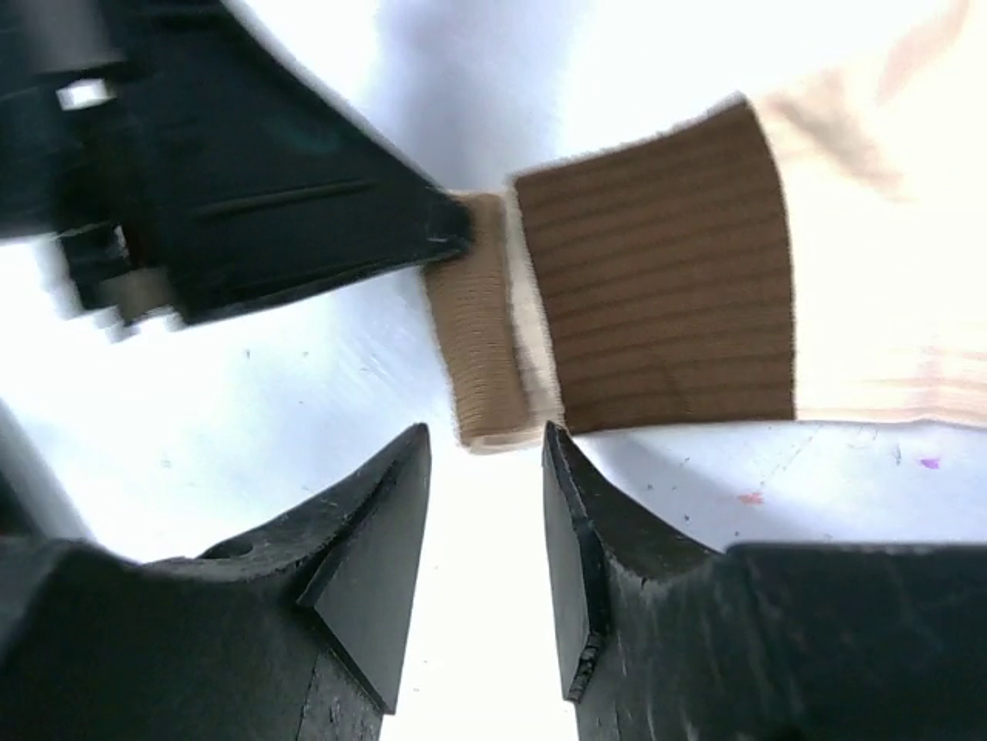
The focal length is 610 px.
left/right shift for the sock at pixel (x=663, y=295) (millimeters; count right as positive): 47
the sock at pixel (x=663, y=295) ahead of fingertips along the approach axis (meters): 0.04
